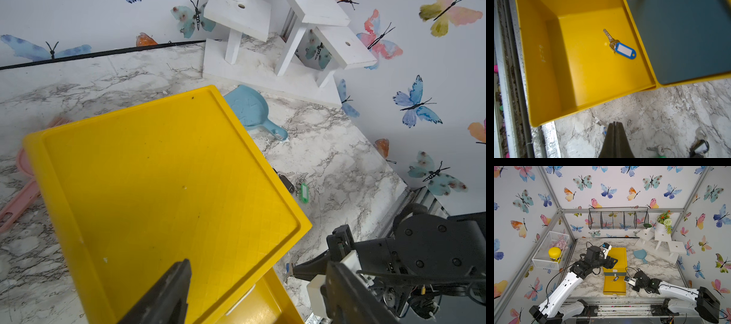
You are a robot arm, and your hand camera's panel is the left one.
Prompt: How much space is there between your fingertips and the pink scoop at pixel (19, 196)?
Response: 0.434 m

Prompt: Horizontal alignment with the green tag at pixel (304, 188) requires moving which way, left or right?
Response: right

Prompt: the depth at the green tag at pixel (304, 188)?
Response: 0.501 m

